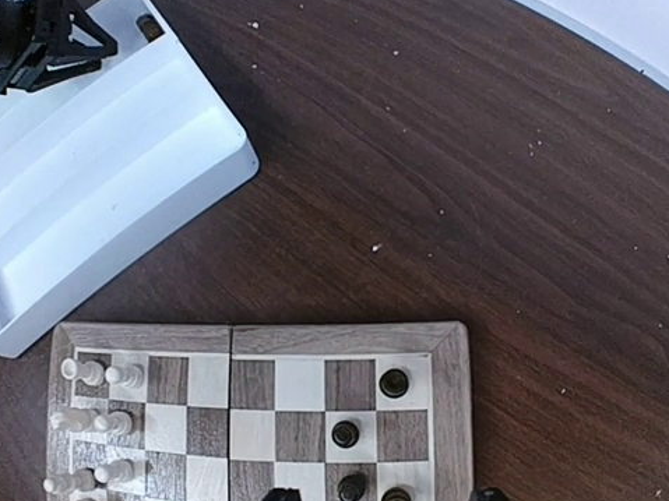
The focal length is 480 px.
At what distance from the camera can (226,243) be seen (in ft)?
1.10

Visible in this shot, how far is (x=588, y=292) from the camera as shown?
0.962 ft

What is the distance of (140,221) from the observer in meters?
0.31

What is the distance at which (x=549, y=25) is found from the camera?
14.89 inches

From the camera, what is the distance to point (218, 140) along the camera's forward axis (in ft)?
1.20

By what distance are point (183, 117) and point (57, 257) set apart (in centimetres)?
15.7

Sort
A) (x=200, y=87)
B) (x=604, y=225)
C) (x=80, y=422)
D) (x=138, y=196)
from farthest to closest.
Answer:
(x=200, y=87) > (x=138, y=196) > (x=604, y=225) > (x=80, y=422)

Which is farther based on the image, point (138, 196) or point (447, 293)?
point (138, 196)

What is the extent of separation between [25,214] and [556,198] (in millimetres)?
428

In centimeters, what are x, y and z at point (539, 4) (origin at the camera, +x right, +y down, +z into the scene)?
(19.9, -24.8, 39.8)

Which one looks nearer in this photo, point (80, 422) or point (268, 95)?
point (80, 422)

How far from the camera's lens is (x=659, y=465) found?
245mm

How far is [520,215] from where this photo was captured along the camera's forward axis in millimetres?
318

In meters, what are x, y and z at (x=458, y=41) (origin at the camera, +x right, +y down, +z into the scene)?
(0.106, -0.185, 0.379)

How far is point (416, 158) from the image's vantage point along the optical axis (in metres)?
0.34

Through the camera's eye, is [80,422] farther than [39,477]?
No

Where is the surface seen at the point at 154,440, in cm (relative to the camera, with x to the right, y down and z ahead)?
(-11.6, 11.8, 26.9)

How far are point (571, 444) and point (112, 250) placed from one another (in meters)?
0.34

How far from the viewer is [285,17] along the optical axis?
0.41m

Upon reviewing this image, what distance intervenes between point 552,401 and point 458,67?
0.27m

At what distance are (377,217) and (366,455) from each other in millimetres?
160

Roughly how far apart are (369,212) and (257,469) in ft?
0.61

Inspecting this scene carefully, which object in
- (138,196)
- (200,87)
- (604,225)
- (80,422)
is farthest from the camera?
(200,87)
